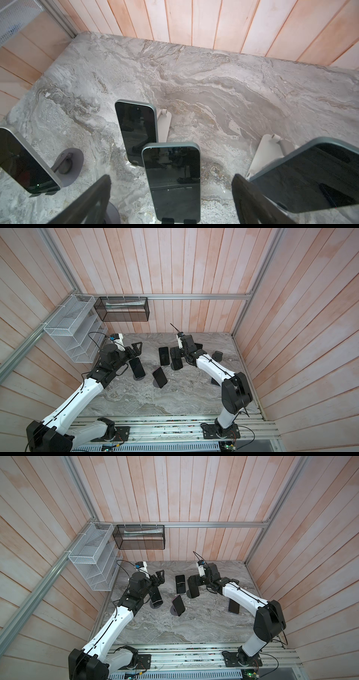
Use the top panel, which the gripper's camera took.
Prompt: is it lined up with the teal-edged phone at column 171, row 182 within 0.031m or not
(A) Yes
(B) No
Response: B

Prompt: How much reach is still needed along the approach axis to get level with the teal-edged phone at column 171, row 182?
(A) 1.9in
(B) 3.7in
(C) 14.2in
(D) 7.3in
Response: A

